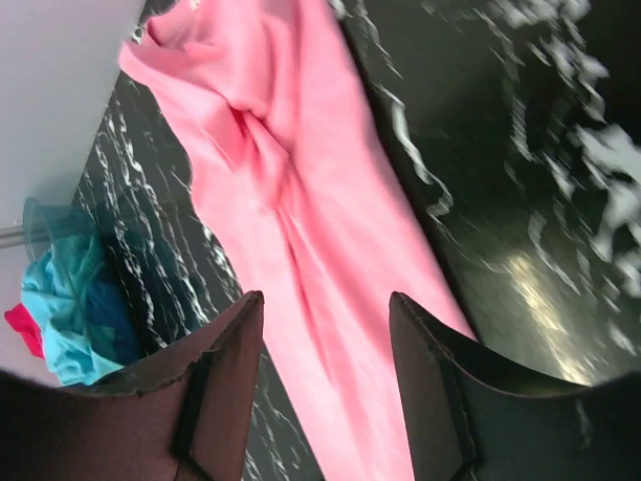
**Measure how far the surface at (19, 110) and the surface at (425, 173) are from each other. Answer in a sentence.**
They're about 51.9 cm apart.

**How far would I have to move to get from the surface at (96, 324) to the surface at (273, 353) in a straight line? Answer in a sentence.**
I'd say 39.0 cm.

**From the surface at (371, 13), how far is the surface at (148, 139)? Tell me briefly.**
34.8 cm or so.

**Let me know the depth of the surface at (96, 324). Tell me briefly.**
63.3 cm or so.

